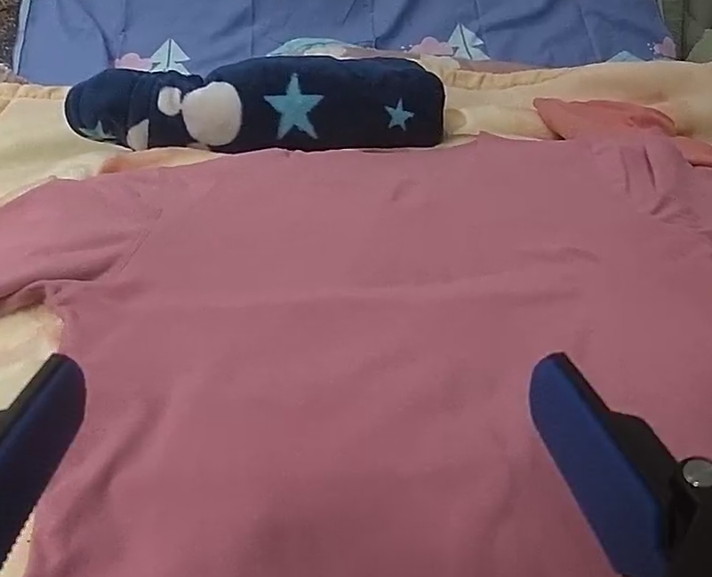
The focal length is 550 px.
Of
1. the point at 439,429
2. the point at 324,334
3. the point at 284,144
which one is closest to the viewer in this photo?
the point at 439,429

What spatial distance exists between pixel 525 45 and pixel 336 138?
30.46 inches

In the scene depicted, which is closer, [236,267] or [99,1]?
[236,267]

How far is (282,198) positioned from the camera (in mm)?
366

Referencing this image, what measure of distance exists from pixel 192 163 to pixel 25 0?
852mm

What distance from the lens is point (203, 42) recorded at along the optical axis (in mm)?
962

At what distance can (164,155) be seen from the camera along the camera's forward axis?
0.439m

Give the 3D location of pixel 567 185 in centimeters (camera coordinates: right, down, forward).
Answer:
(16.5, -7.4, 39.4)

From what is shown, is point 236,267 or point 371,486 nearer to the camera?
point 371,486

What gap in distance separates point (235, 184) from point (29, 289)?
165mm

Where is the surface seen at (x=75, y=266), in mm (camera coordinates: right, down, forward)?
(-162, -8, 285)

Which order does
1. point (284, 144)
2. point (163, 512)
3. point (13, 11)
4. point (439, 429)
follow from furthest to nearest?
point (13, 11), point (284, 144), point (439, 429), point (163, 512)

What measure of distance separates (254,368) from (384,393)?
6.0 cm

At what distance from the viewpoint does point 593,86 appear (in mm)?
696

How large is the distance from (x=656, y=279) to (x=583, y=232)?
63 mm

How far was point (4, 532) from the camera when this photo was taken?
69 mm

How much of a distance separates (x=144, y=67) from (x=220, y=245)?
790 millimetres

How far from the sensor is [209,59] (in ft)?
3.179

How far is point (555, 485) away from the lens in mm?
204

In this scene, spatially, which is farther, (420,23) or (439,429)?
(420,23)

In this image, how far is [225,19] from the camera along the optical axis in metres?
0.962

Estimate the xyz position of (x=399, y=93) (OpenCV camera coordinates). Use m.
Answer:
(0.041, -0.173, 0.462)

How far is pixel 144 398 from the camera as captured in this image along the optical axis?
227mm
